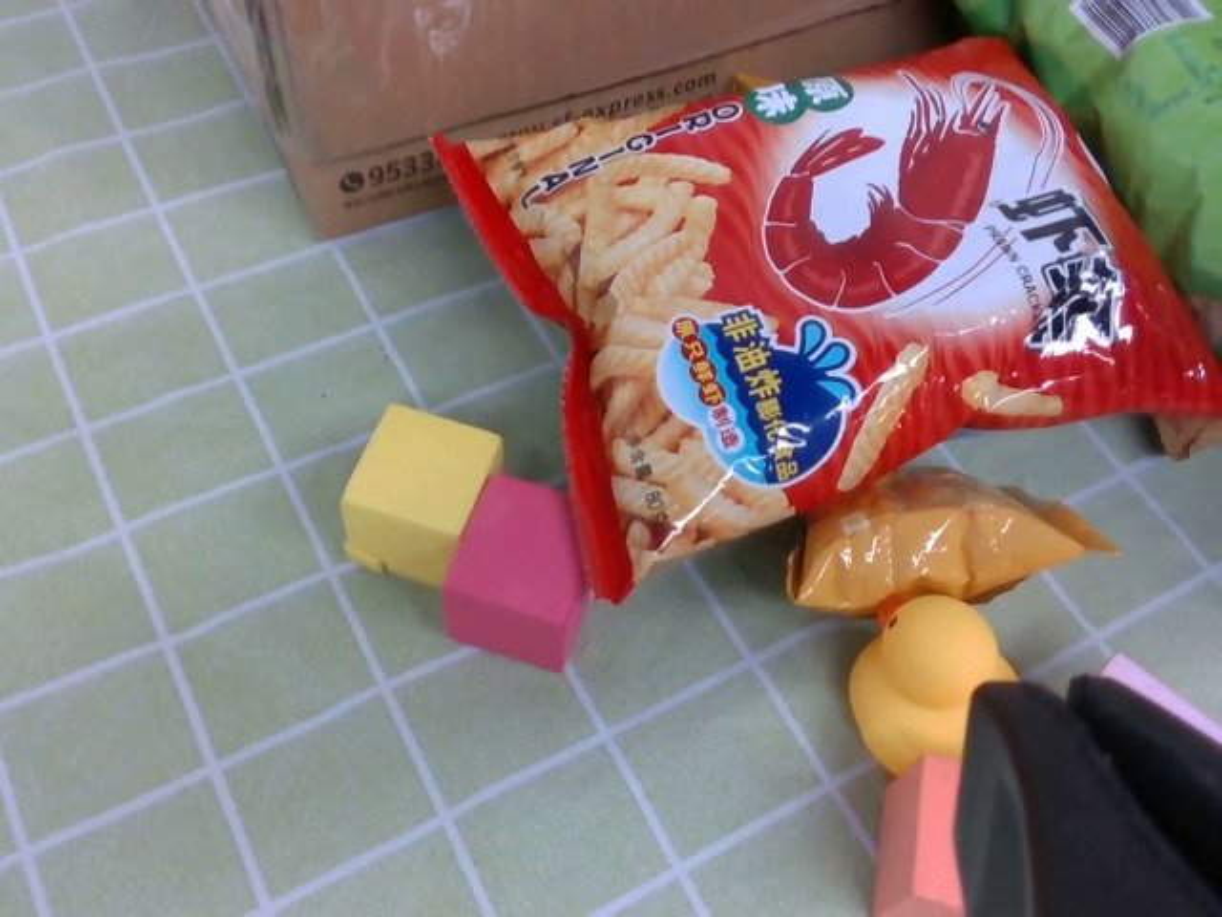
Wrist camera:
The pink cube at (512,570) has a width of 1.5 inches.
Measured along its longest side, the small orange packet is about 3.3 inches.
